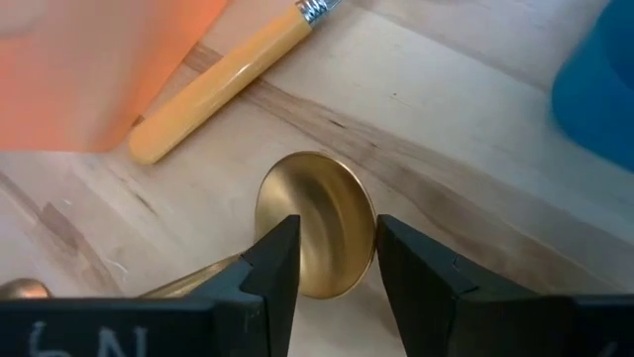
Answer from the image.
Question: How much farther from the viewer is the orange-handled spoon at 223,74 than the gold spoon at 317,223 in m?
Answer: About 0.024 m.

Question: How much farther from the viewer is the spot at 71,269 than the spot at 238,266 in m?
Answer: About 0.086 m.

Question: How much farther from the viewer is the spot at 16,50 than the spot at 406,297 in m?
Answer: About 0.028 m.

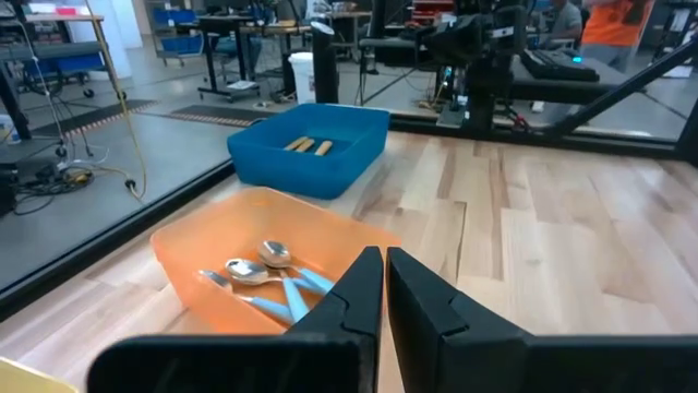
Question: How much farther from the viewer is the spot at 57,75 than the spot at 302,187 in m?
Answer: About 2.900 m.

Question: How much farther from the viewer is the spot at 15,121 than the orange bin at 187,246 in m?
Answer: About 2.376 m.

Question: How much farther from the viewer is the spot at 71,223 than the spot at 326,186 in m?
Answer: About 1.523 m.

